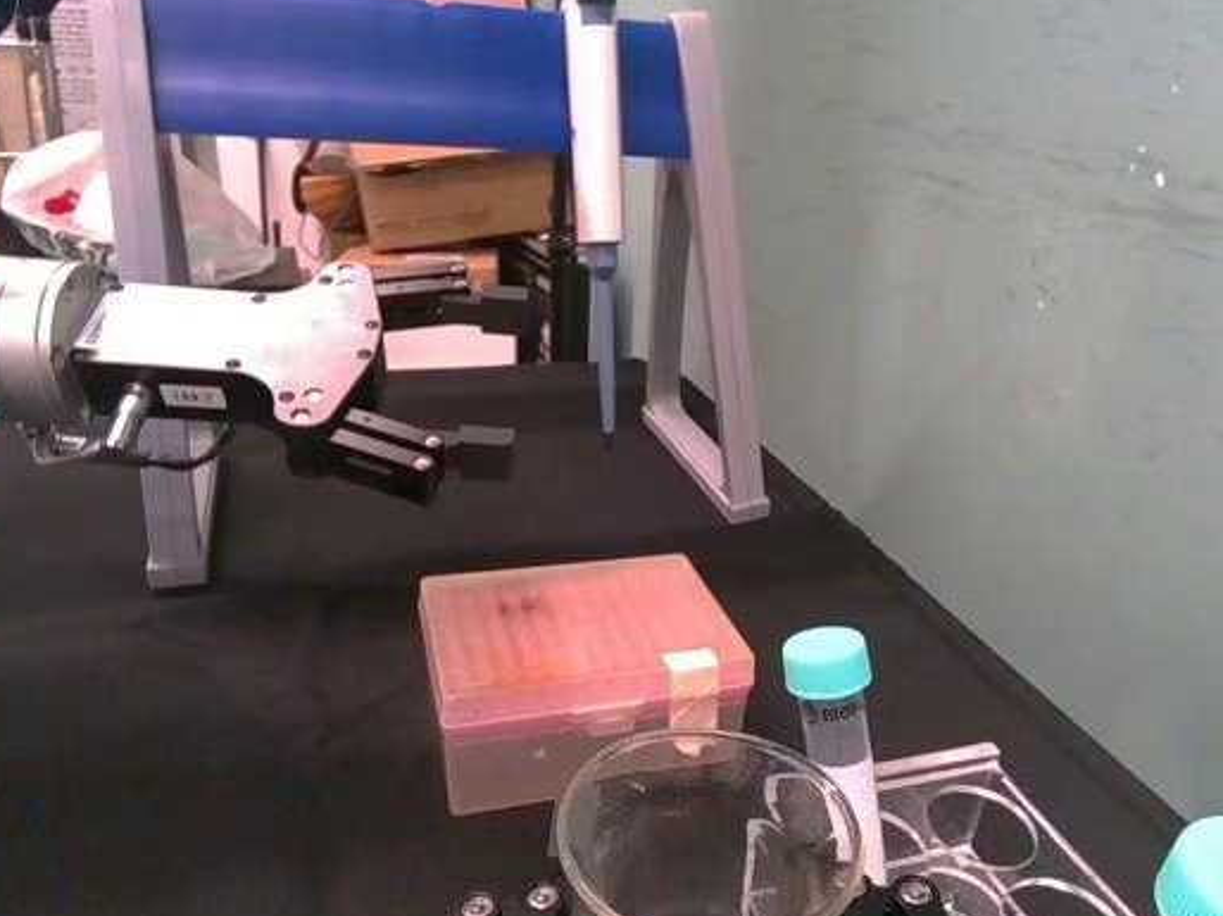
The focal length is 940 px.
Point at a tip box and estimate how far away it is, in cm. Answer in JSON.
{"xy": [572, 650], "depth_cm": 35.3}
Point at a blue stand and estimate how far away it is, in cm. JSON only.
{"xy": [393, 70], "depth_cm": 45.0}
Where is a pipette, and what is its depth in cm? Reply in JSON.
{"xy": [593, 160], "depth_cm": 47.6}
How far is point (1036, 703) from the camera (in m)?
0.425
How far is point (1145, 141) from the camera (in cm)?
65.7
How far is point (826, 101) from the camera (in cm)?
102.5
